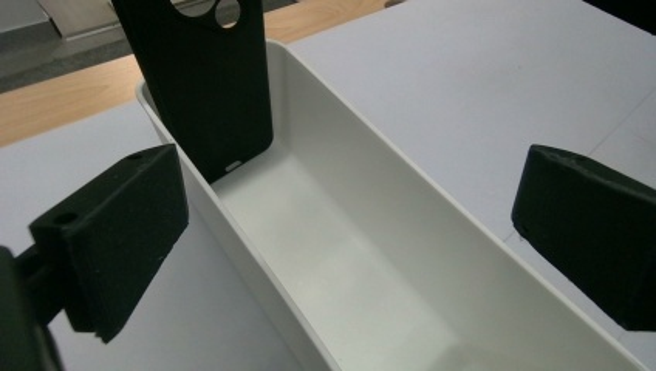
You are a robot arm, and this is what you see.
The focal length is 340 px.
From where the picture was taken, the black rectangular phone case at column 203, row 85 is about 20.4 centimeters away.
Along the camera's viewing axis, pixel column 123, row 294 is 6.6 centimeters out.
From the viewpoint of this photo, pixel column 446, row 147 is 31.5 centimeters away.
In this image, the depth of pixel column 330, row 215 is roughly 25.5 centimeters.
